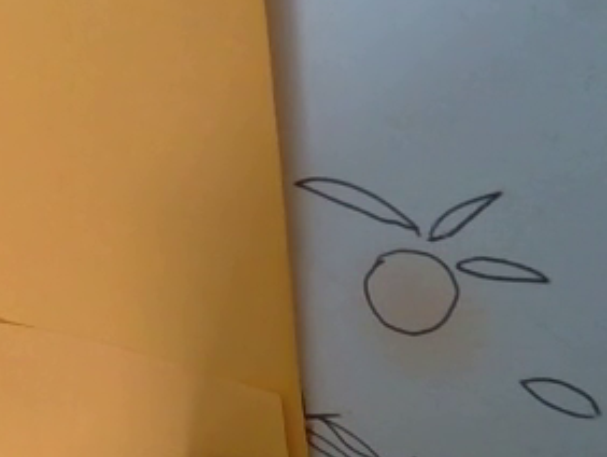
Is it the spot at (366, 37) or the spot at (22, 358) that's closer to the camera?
The spot at (366, 37).
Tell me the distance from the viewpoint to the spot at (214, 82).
Approx. 8.0 centimeters.
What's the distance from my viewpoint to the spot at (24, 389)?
Approx. 10.1 centimeters.
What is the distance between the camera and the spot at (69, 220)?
Approx. 9.2 centimeters.
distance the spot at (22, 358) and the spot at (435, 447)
Approx. 5.1 centimeters.
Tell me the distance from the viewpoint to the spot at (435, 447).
Approx. 8.0 centimeters.
